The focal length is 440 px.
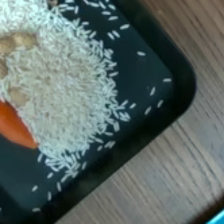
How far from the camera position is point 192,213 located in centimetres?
32.8

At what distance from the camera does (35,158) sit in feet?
1.069

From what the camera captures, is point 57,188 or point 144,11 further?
point 57,188

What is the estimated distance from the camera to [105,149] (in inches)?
12.73

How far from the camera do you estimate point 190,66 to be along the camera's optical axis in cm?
30.8

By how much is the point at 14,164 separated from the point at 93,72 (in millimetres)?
87

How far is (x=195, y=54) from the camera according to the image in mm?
320

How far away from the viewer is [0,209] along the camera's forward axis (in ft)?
1.086

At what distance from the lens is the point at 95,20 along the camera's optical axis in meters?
0.317

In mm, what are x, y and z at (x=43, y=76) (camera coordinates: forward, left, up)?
(313, 46, 25)

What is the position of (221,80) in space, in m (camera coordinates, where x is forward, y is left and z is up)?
(0.320, -0.082, 0.024)

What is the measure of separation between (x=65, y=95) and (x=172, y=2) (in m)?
0.102

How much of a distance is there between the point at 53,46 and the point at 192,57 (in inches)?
3.94

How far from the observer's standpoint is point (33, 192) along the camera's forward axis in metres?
0.329

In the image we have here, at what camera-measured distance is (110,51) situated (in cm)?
31.8

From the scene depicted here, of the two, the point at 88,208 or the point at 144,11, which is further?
the point at 88,208

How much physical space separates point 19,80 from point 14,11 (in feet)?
0.159

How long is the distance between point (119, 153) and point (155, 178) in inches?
1.35

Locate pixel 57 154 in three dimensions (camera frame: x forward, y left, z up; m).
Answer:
(0.323, 0.038, -0.030)

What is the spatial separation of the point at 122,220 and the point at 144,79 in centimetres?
10.7
